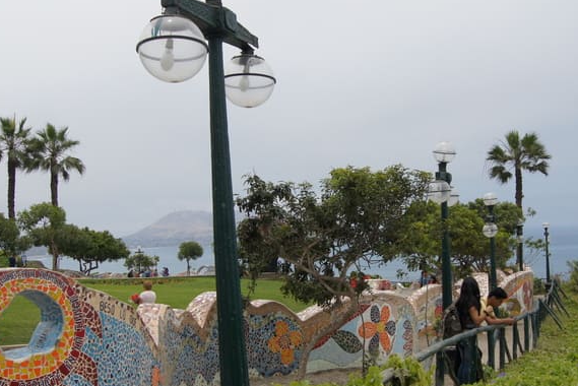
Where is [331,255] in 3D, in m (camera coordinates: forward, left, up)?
(12.45, -0.77, -1.13)

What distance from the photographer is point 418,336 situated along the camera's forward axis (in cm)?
1598

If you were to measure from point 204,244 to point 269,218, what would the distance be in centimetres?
6693

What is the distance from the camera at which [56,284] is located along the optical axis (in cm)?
720

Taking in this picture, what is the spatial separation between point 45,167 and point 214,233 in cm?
4161

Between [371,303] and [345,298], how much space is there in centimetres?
68

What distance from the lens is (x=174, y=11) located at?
4.43 metres

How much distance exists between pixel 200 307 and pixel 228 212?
7285mm

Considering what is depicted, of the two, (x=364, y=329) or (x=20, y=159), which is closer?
(x=364, y=329)

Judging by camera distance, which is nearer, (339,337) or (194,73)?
(194,73)

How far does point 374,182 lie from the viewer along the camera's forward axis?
11.8 metres

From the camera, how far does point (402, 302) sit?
49.5 ft

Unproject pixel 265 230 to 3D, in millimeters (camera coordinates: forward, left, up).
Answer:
(11843, 391, -636)

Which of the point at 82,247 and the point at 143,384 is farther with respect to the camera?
the point at 82,247

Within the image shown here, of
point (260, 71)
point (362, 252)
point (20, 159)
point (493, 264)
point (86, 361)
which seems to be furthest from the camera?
point (20, 159)

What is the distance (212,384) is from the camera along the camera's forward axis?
38.2ft

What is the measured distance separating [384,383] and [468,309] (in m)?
3.93

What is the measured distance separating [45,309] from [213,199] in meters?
3.49

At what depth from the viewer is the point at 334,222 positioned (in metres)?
12.1

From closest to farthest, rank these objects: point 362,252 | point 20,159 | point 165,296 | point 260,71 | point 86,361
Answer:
point 260,71 → point 86,361 → point 362,252 → point 165,296 → point 20,159

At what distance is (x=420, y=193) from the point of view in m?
12.3

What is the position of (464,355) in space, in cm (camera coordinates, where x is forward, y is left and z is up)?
(730, -190, -175)

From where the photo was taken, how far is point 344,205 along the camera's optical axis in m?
11.9
